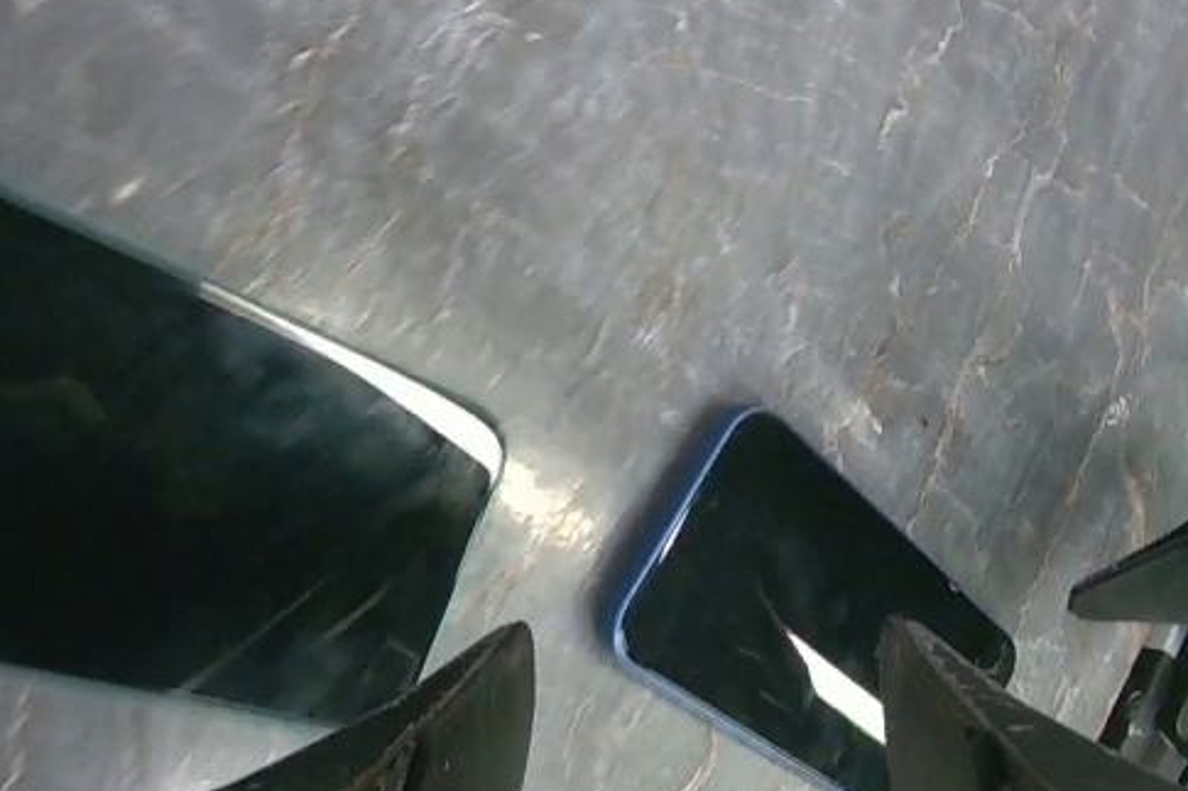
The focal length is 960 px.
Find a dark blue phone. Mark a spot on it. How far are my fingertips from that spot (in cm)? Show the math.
Where the fingertips would meet: at (703, 637), depth ~ 14.9 cm
Dark blue phone: at (758, 596), depth ~ 23.9 cm
Forward = object depth - fingertip depth = 23.9 - 14.9 = 9.0 cm
Right of the fingertips ~ 1.2 cm
Down from the fingertips ~ 0.1 cm
Total distance = sqrt(forward**2 + right**2 + down**2) = sqrt(9.0**2 + 1.2**2 + 0.1**2) = 9.1 cm
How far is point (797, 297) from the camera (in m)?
0.24
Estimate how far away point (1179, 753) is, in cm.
39.6
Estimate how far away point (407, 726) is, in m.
0.10
